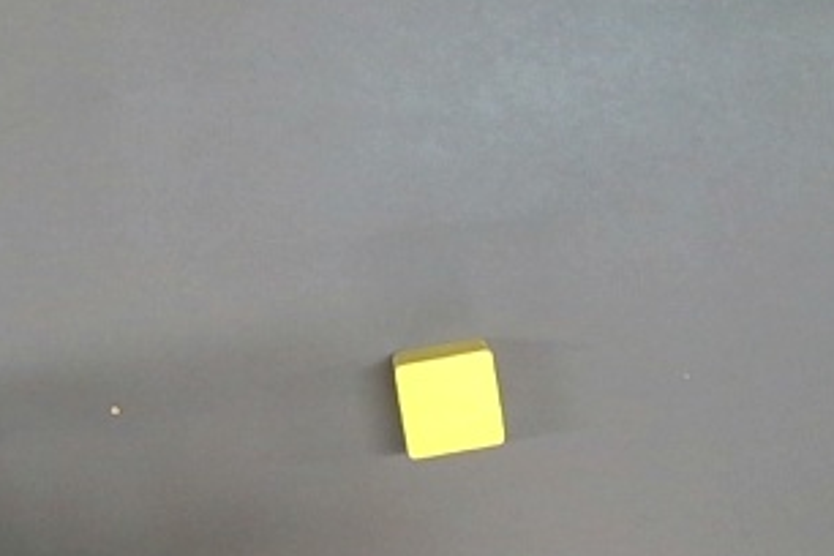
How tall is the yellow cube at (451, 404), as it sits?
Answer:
0.046 m
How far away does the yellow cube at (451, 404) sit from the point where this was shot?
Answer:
0.534 m
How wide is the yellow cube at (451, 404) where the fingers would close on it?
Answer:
0.049 m
